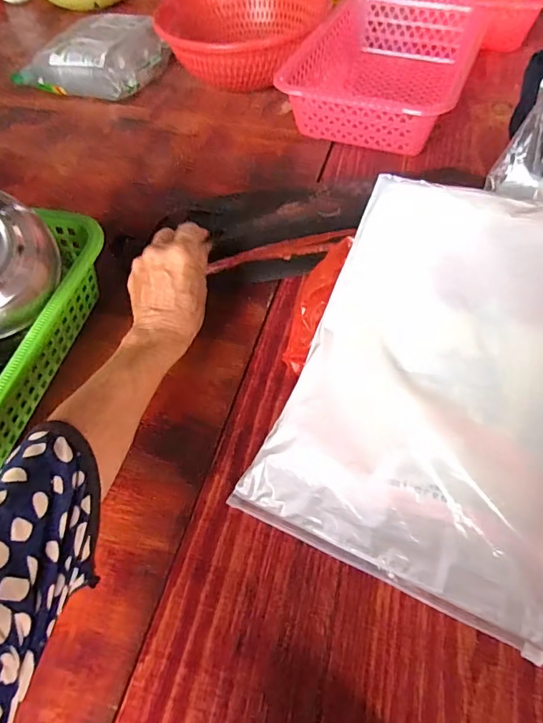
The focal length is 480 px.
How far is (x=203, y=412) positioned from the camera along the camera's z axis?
1.340 feet

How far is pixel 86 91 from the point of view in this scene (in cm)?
75.0

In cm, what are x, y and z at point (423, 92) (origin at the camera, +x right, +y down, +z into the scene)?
(21.9, -38.8, 67.6)

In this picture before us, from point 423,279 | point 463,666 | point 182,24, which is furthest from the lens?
point 182,24

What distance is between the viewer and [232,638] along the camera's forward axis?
1.038 feet

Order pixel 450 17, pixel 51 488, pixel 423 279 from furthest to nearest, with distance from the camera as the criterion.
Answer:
pixel 450 17 → pixel 423 279 → pixel 51 488

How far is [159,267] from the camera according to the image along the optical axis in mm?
390

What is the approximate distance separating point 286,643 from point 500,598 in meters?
0.140

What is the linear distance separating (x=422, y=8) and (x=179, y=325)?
2.104 feet

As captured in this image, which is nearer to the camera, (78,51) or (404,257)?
(404,257)

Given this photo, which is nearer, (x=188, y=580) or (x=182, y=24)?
(x=188, y=580)

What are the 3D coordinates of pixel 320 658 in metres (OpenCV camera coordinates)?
(0.032, 0.189, 0.308)

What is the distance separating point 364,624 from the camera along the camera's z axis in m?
0.317

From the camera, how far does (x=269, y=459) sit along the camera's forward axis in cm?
36.2

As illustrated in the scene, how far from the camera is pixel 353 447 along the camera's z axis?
1.155 feet

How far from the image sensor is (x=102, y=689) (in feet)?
1.015

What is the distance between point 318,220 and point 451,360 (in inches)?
7.58

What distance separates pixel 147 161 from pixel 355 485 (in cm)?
51.6

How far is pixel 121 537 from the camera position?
358 millimetres

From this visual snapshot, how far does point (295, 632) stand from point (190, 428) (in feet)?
0.560

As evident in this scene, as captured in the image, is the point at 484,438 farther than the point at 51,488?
Yes

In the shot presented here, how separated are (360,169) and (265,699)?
21.45 inches

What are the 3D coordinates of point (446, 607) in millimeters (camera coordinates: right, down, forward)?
(116, 162, 317)
